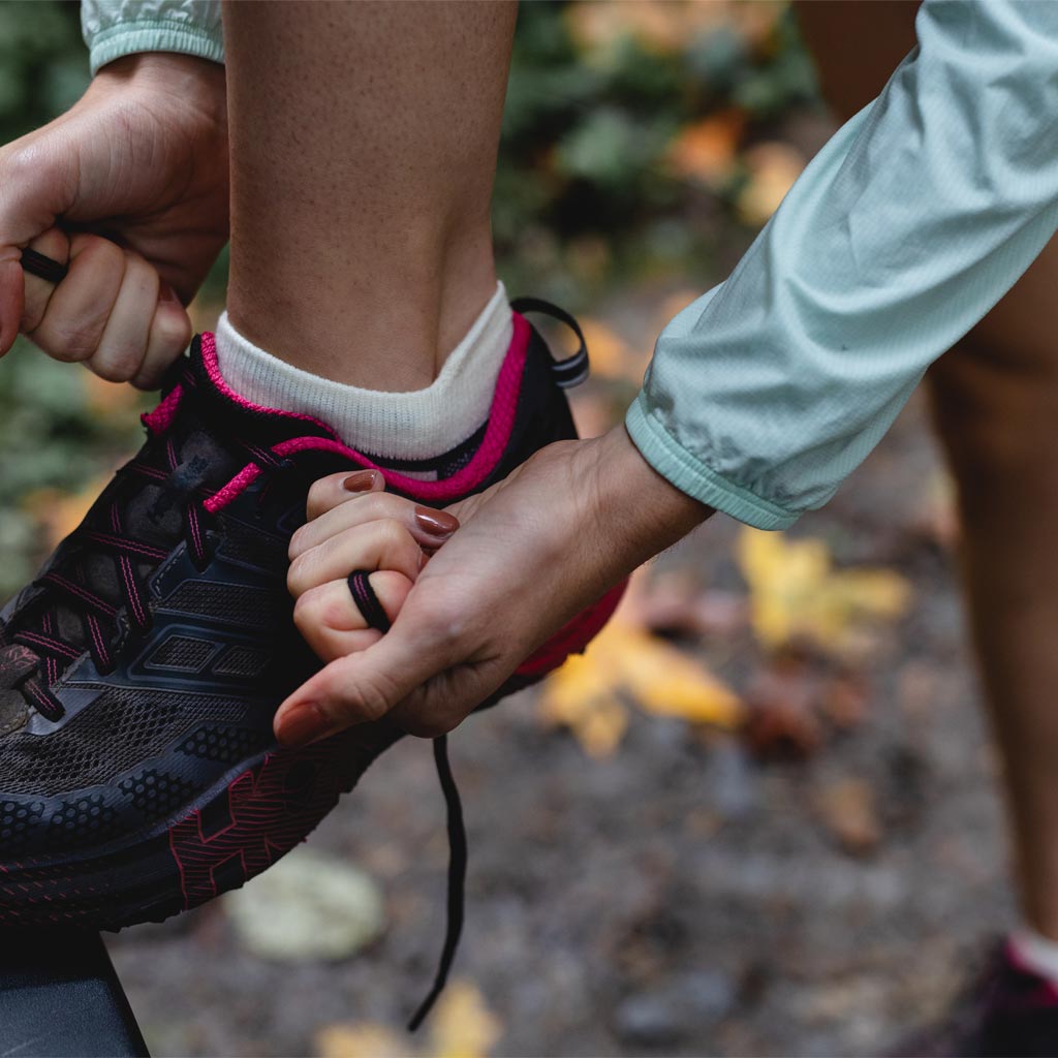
Checking: how far is the white ankle sock @ (380, 407) from my camera right now? Tell me briefly.
Answer:
Depth: 577 millimetres.
Is the jacket cuff @ (701, 473) farther from the camera than the shoe heel pull loop @ (571, 363), or is it the other way around? Answer in a sentence.
Answer:
That would be the shoe heel pull loop.
In the actual world, the white ankle sock @ (380, 407) is how far from the shoe heel pull loop @ (571, 363)? Tell me briefly.
Answer:
Best guess: 92 millimetres.
